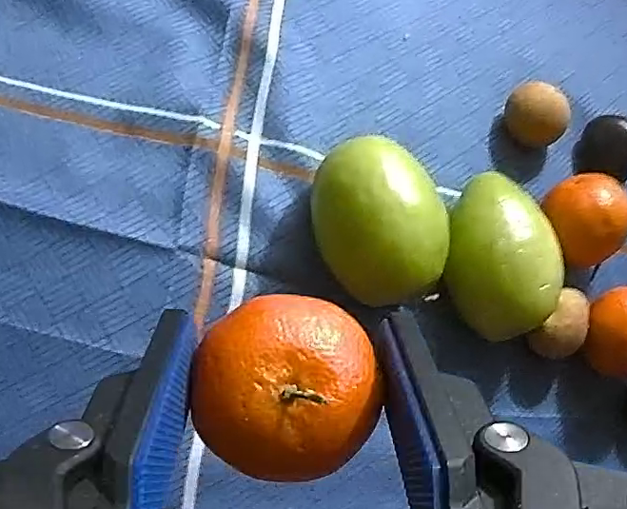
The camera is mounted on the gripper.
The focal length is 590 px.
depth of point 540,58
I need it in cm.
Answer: ~23.1 centimeters.
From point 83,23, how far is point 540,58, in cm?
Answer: ~18.8 centimeters.
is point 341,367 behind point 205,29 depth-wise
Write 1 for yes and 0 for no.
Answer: 0
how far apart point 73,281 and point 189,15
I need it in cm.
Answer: ~10.1 centimeters.
